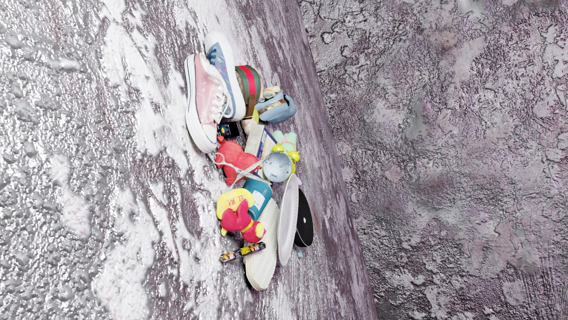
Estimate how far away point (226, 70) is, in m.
0.956
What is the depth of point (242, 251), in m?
0.879
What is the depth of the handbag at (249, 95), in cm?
106.4
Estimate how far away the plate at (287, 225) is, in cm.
107.8
